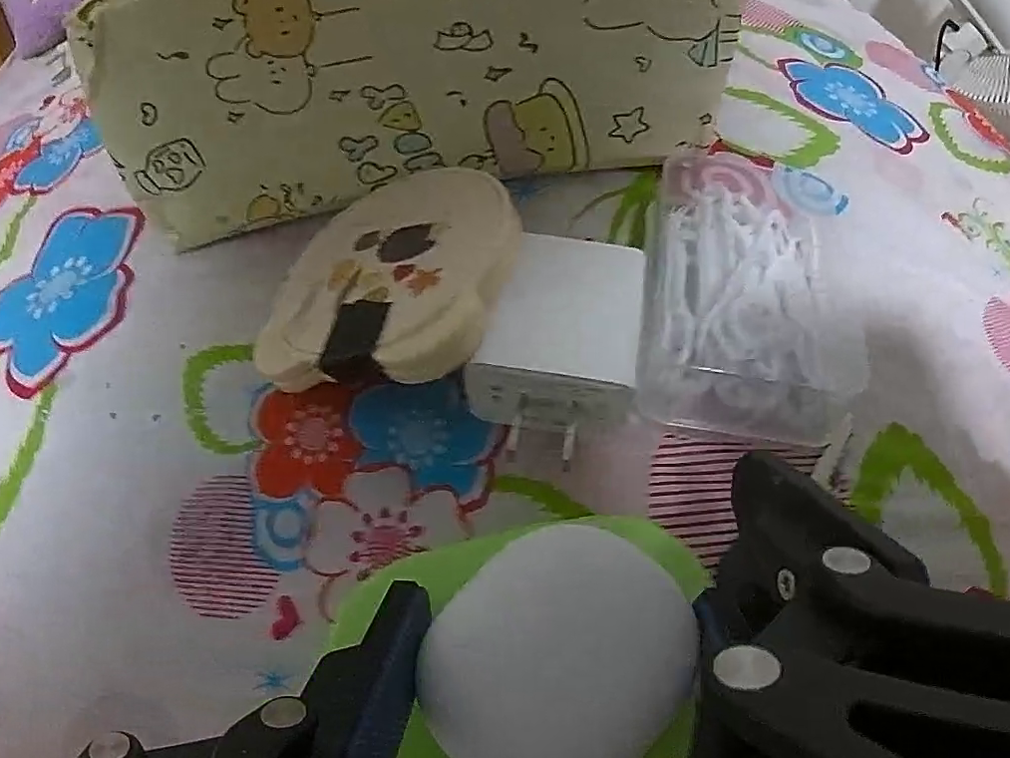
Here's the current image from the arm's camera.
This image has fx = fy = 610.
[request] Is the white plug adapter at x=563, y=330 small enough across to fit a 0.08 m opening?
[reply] Yes
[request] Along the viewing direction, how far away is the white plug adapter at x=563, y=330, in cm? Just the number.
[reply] 14.2
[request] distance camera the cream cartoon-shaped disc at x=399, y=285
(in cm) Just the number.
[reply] 14.6
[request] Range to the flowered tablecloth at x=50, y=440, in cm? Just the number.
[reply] 14.7
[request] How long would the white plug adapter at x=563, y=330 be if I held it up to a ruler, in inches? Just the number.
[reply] 2.0
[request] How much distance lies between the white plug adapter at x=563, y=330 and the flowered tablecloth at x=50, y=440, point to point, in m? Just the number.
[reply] 0.166
